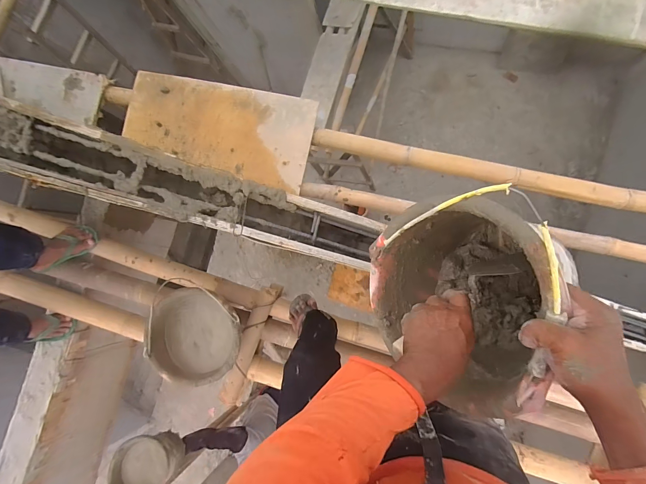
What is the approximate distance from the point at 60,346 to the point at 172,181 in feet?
3.192

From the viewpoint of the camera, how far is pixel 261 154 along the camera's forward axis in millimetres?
1405

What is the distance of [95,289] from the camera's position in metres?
1.153

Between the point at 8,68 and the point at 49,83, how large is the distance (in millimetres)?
288

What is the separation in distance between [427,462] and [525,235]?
1.030 ft

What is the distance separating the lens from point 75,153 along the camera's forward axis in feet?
2.003

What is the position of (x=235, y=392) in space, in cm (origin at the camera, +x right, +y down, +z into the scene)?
(-29.1, 50.0, 104.6)

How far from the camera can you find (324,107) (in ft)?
7.020

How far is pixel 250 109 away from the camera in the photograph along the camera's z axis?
4.559 feet

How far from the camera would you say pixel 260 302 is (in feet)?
3.634

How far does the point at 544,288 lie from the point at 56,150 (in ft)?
2.583

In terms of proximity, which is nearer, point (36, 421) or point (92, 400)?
point (36, 421)

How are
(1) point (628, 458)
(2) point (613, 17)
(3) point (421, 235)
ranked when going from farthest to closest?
(2) point (613, 17) > (3) point (421, 235) > (1) point (628, 458)

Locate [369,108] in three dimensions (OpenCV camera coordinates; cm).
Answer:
(36.0, -102.9, 243.0)

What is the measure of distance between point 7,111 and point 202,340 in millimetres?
692

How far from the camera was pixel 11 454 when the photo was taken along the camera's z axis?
1.142 metres

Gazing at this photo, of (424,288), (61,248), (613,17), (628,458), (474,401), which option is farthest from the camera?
(613,17)

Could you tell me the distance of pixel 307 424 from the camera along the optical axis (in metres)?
0.293

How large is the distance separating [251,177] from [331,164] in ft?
5.147

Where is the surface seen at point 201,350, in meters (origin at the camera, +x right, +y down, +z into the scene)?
(-0.366, 0.325, 0.951)

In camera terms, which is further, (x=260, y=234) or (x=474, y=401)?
(x=260, y=234)

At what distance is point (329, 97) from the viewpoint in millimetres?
2124

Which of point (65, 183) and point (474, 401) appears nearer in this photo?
point (474, 401)
